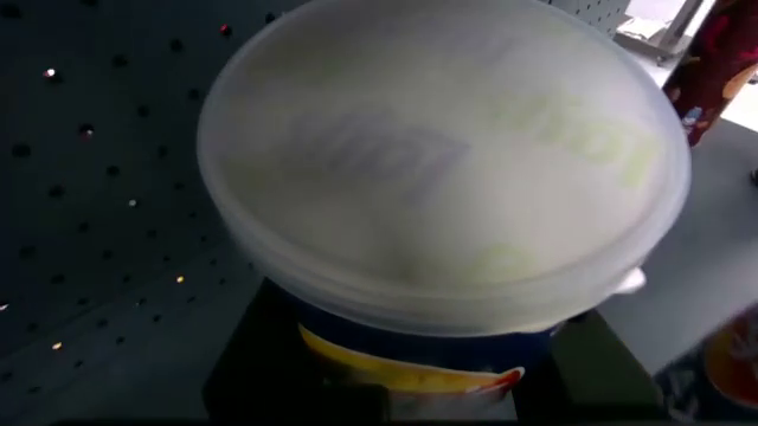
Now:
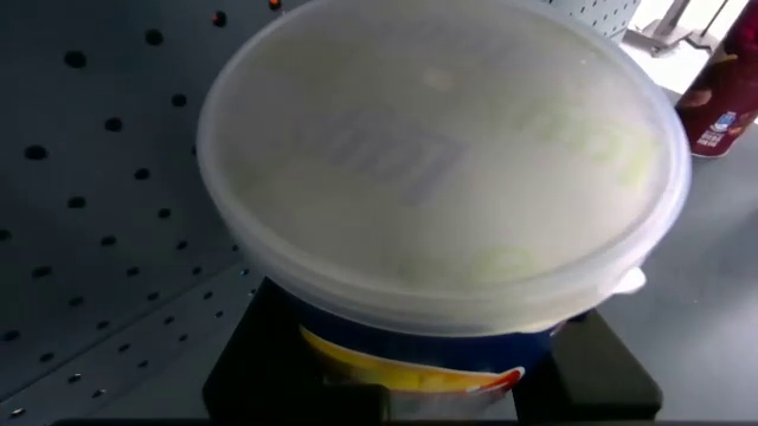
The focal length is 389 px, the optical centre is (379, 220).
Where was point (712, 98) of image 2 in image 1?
[681, 95]
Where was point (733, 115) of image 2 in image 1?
[700, 110]
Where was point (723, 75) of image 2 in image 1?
[689, 75]
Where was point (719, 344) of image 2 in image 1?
[669, 296]
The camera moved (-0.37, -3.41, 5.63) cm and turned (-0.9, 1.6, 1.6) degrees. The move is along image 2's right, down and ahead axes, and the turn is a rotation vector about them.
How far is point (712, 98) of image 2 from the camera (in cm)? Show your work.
In image 1: (681, 95)
Lens distortion: small
Corrected for the turn = (681, 95) rotated by (0.9, -1.6, -1.6) degrees = (662, 83)
Parallax in x = 662 - 712 = -50 px
Pixels from centre = 662 - 379 = 283 px
Depth = (focal length × move right - pixels from centre × move ahead) / parallax = (389 × (-0.37) - 283 × 5.63) / (-50) = (-143.93 - 1593.29) / (-50) = -1737.22 / (-50) = 34.7 cm
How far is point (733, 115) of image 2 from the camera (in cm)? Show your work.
In image 1: (700, 110)
Lens distortion: small
Corrected for the turn = (700, 110) rotated by (0.9, -1.6, -1.6) degrees = (680, 97)
Parallax in x = 680 - 733 = -53 px
Pixels from centre = 680 - 379 = 301 px
Depth = (focal length × move right - pixels from centre × move ahead) / parallax = (389 × (-0.37) - 301 × 5.63) / (-53) = (-143.93 - 1694.63) / (-53) = -1838.56 / (-53) = 34.7 cm
